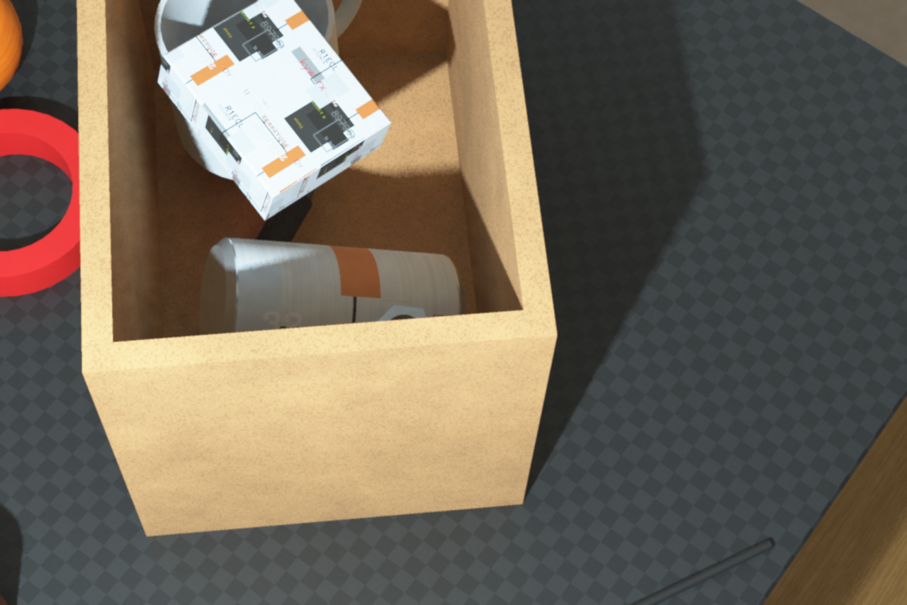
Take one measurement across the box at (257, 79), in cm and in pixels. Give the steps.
Physical span ≈ 9.1 cm
Opposite edges: (215, 25), (332, 176)
Apparent span = √((332 − 215)² + (176 − 25)²) = 191 px
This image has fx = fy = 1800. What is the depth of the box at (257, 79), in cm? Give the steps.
Depth = focal length × physical span / apparent span = 1800 × 9.1 / 191 = 85.8 cm
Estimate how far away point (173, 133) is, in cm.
105.0
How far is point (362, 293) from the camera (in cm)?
87.5
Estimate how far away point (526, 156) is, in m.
0.801
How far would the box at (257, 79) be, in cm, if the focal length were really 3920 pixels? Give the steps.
Depth = focal length × physical span / apparent span = 3920 × 9.1 / 191 = 186.8 cm
